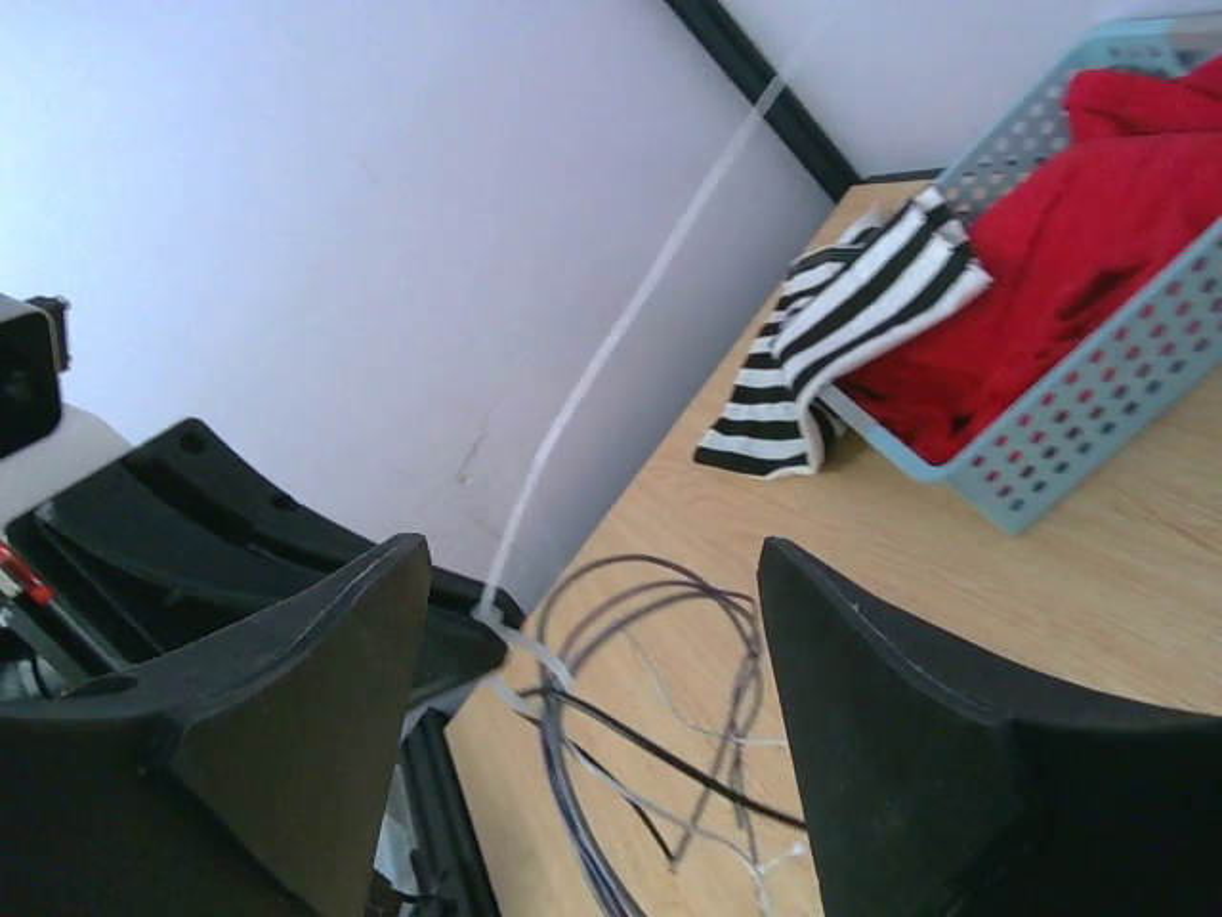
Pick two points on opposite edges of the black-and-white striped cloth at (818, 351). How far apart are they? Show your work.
True span ≈ 26.9 cm
Endpoints: (714, 465), (950, 210)
Span in pixels = √((950 − 714)² + (465 − 210)²) = 347 px
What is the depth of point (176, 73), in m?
0.587
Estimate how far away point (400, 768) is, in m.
0.777
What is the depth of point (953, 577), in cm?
43.6
